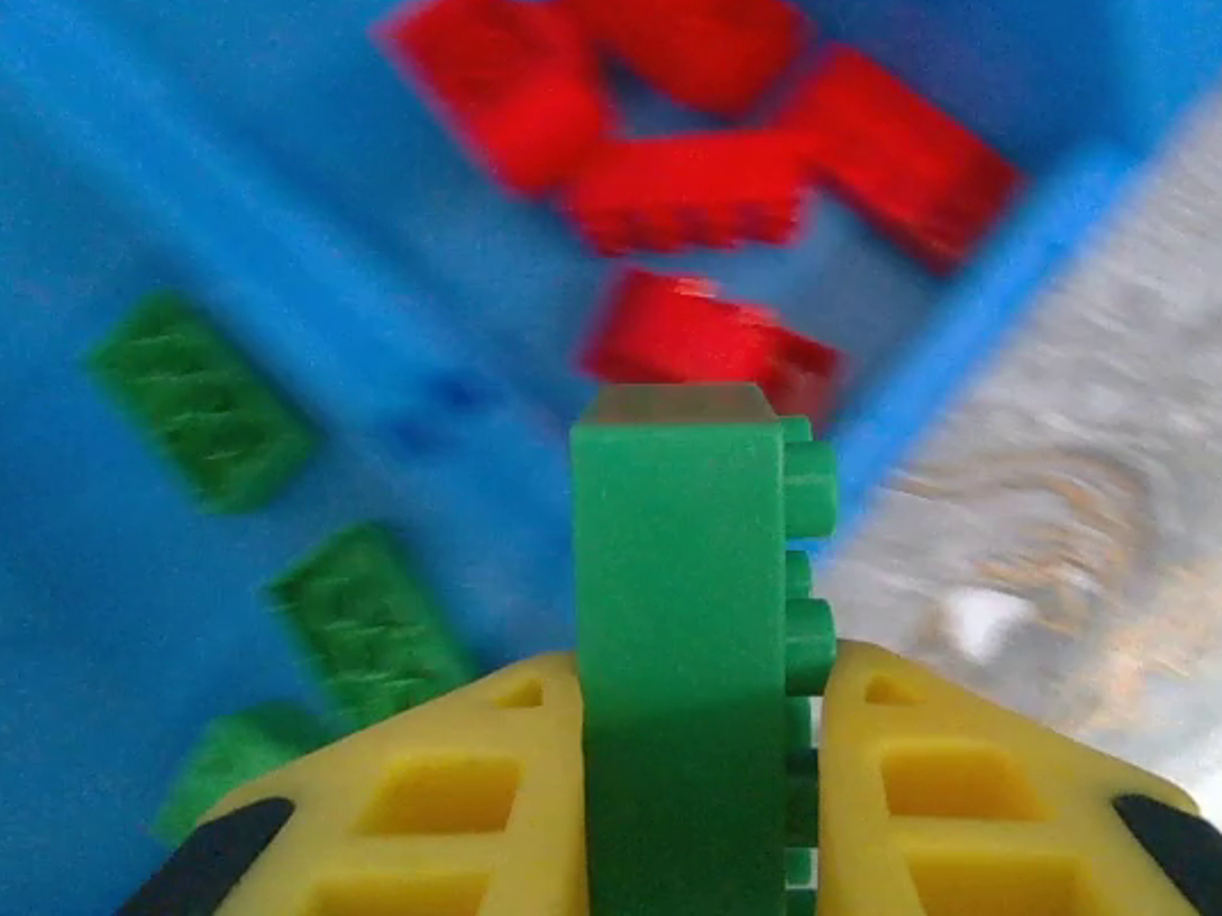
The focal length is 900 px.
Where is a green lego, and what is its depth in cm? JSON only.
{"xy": [186, 389], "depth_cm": 25.7}
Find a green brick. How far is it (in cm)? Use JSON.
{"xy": [243, 745], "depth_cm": 22.4}
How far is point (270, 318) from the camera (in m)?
0.16
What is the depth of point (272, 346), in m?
0.16
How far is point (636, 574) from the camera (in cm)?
7.7
